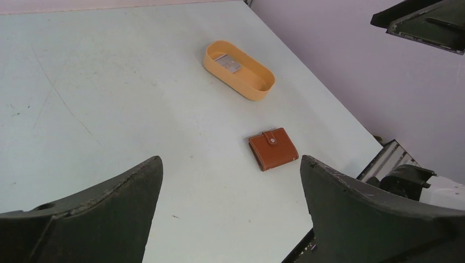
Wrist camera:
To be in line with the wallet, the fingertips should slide 3 inches to the right.
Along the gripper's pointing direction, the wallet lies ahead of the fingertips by 9 inches.
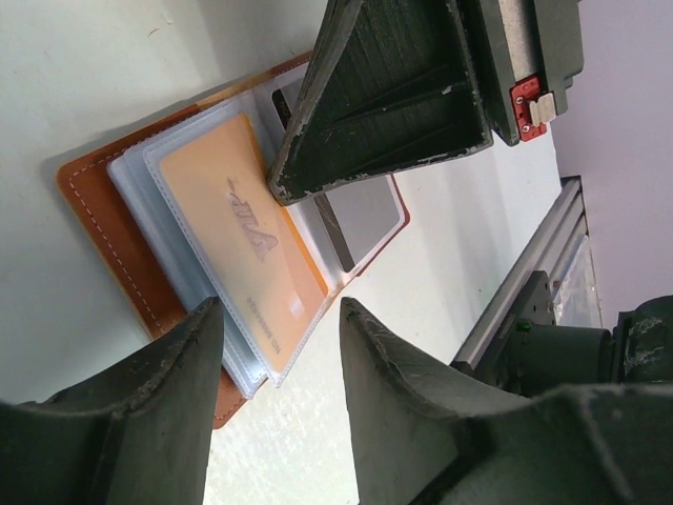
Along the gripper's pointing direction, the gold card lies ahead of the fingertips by 1 inch.
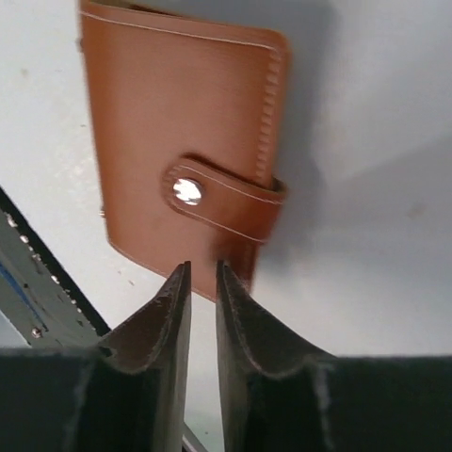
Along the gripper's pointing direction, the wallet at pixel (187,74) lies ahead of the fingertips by 1 inch.
